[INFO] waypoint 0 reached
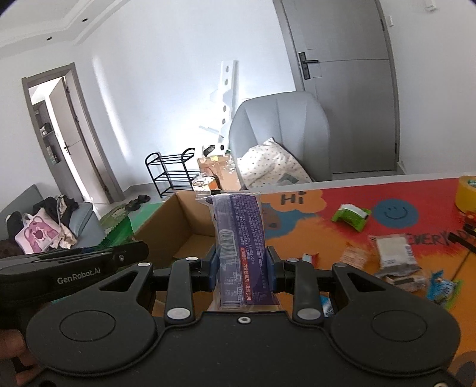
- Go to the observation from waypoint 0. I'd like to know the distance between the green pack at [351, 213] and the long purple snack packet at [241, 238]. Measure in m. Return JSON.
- {"value_m": 0.29}
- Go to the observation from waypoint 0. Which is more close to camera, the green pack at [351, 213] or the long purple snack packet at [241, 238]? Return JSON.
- {"value": "long purple snack packet"}
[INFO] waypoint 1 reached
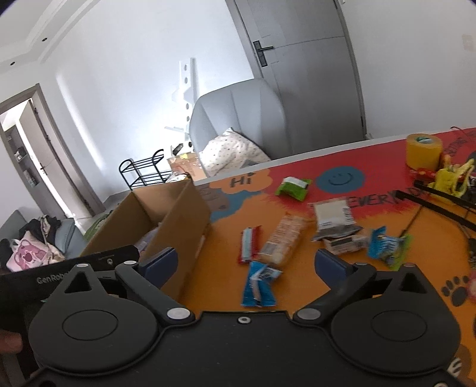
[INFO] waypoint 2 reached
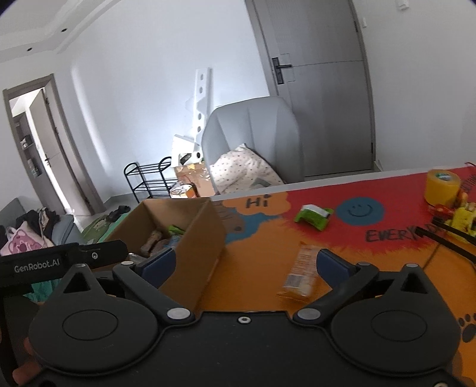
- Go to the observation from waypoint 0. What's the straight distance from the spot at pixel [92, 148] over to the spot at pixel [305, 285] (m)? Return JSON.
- {"value_m": 3.21}
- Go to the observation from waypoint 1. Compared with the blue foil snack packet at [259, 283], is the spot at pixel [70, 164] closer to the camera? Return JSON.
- {"value": false}
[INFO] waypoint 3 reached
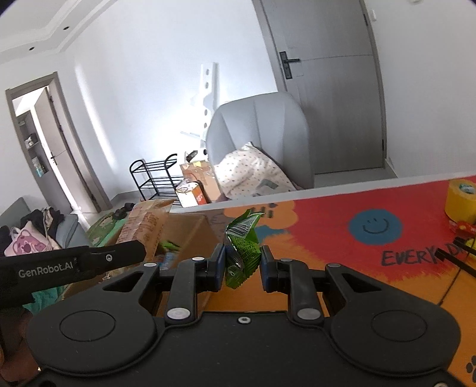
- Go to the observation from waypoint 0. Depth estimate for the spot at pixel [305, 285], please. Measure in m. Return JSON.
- {"value_m": 0.07}
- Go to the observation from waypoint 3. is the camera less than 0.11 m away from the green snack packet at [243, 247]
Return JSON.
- {"value": false}
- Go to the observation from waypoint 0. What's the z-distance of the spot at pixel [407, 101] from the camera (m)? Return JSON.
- {"value_m": 1.25}
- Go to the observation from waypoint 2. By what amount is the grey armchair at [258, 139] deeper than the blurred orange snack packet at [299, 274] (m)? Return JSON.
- {"value_m": 0.80}
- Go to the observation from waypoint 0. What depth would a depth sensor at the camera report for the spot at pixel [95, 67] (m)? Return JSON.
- {"value_m": 2.00}
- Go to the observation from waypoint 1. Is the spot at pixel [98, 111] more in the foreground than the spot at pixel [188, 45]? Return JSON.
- {"value": false}
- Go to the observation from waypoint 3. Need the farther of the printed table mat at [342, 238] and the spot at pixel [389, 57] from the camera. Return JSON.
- {"value": "spot at pixel [389, 57]"}
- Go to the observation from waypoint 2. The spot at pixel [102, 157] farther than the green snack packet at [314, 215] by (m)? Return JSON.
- {"value_m": 2.07}
